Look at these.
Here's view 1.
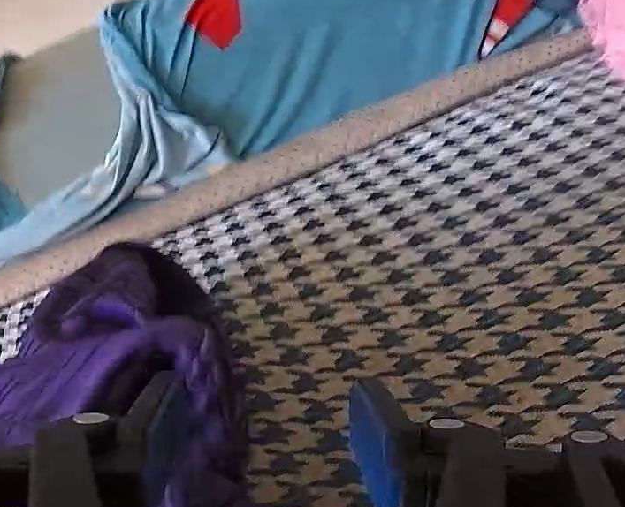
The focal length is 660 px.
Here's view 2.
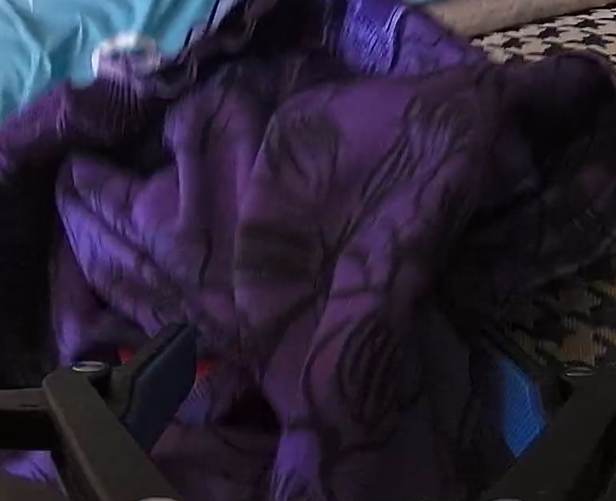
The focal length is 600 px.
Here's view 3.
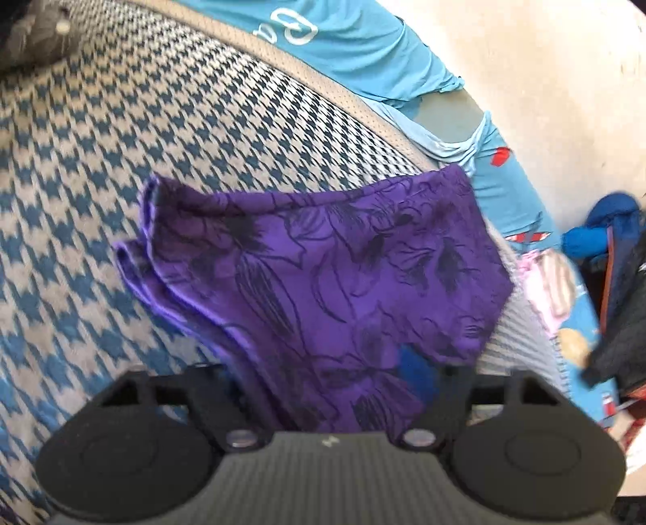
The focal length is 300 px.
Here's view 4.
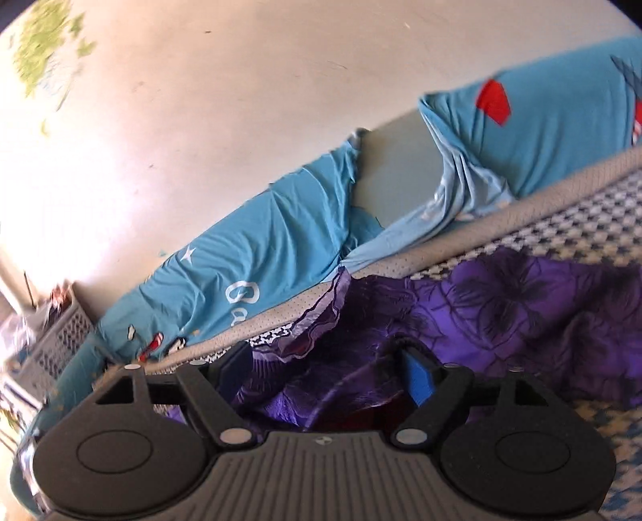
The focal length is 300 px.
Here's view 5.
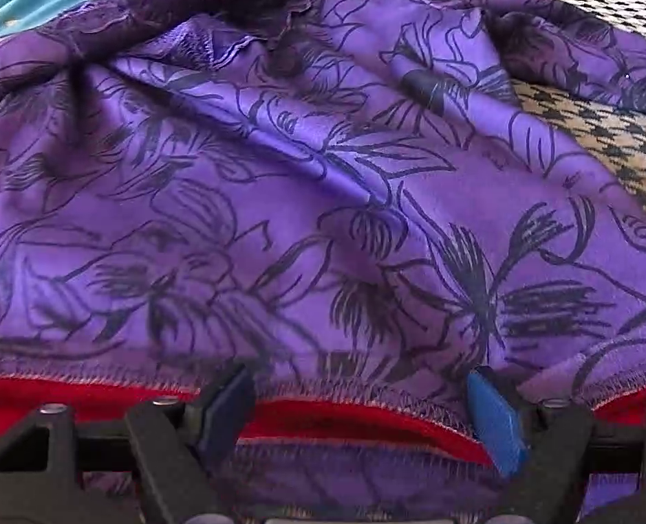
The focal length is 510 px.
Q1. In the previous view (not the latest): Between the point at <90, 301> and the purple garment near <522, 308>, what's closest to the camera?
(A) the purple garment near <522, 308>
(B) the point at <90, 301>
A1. A

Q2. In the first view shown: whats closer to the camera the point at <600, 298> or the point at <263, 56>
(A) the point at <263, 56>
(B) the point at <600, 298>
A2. B

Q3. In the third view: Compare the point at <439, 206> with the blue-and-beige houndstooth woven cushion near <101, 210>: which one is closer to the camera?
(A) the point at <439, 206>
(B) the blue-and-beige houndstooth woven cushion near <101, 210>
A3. B

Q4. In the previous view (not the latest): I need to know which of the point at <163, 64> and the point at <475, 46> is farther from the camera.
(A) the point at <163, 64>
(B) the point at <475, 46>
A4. A

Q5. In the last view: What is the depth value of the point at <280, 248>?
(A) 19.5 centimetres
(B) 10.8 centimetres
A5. A

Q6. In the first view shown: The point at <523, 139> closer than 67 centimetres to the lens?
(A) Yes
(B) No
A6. A

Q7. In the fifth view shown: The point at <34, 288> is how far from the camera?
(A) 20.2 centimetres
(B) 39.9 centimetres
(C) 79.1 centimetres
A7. A

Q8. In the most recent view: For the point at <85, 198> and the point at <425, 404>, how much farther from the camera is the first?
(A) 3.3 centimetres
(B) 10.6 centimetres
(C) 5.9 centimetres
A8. B

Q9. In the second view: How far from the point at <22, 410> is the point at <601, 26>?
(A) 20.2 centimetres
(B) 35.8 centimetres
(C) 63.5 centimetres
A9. B

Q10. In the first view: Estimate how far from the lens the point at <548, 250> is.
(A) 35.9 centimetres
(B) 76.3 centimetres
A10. A

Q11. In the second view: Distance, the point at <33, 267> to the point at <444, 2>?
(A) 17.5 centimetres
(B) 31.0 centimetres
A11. B

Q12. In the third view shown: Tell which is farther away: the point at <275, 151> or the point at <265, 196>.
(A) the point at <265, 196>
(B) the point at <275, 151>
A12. B

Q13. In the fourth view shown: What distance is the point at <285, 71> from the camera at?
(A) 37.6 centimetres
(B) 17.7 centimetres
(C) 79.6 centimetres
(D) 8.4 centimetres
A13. A

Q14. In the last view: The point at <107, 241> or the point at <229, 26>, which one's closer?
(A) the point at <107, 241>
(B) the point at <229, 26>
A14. A

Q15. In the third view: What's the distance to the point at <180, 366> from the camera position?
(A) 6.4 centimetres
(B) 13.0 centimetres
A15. B

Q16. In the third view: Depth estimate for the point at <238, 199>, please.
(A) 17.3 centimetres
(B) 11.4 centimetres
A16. A

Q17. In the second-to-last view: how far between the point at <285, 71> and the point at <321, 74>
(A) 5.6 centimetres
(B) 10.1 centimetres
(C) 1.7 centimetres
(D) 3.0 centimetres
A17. A

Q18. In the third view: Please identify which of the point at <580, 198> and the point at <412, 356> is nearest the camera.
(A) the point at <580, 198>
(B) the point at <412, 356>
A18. B

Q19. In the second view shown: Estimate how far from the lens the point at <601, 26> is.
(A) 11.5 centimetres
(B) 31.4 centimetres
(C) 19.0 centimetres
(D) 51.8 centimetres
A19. B

